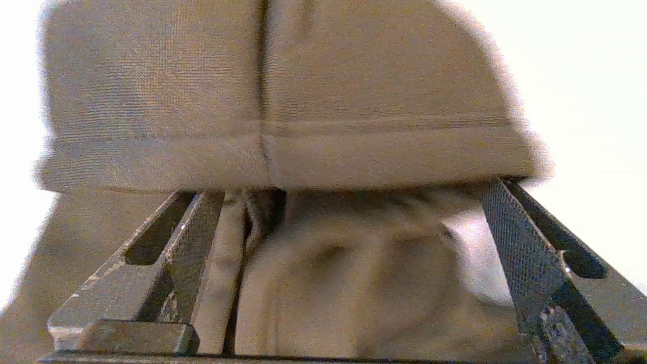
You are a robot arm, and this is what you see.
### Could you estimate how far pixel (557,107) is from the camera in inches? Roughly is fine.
I'd say 8 in.

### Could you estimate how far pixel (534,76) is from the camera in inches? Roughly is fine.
I'd say 8 in.

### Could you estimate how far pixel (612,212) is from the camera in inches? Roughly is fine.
I'd say 7 in.

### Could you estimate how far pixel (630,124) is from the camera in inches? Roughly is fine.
I'd say 7 in.

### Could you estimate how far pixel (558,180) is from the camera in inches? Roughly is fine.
I'd say 7 in.

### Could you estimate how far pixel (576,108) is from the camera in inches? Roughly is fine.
I'd say 7 in.

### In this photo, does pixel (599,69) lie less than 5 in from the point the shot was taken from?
no

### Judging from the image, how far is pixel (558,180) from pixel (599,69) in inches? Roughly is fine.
About 3 in apart.

